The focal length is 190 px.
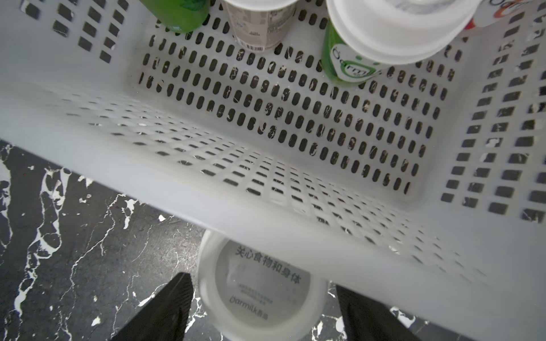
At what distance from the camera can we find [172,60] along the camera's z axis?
16.6 cm

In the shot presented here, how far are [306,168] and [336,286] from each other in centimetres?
8.6

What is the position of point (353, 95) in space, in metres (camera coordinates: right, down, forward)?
(0.076, -0.061, 0.162)

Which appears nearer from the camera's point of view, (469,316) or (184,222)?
(469,316)

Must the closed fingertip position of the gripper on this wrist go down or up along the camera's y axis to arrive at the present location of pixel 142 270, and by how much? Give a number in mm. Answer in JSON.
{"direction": "down", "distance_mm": 33}

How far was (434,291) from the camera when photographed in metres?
0.07

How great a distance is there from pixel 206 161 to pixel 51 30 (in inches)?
5.46

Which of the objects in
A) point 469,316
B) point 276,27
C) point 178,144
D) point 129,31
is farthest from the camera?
point 129,31

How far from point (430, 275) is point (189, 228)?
0.546 ft

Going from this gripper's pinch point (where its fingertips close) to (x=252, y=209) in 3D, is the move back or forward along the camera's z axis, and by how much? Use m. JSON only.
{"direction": "back", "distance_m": 0.029}

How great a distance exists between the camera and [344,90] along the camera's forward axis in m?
0.16

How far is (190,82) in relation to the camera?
16.5 centimetres

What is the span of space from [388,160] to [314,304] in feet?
0.41

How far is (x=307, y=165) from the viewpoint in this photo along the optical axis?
16.4cm

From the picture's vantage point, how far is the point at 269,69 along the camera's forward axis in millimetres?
169

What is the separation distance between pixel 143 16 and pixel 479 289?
262 mm

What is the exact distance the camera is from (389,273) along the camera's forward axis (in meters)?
0.07

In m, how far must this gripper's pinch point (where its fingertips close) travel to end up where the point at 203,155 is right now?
0.07

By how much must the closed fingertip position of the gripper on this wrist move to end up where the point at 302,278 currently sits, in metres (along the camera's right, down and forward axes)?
(0.020, 0.003, 0.008)

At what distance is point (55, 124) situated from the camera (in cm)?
6.8

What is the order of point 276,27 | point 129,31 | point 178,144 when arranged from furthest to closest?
point 129,31
point 276,27
point 178,144

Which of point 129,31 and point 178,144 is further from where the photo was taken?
point 129,31

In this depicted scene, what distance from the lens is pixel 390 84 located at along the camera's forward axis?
6.33 inches

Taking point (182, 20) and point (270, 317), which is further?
point (182, 20)

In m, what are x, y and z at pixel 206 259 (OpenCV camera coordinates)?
(-0.031, 0.044, 0.103)

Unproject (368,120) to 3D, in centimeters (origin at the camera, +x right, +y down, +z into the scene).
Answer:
(8.9, -4.1, 16.2)

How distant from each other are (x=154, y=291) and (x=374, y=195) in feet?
0.69
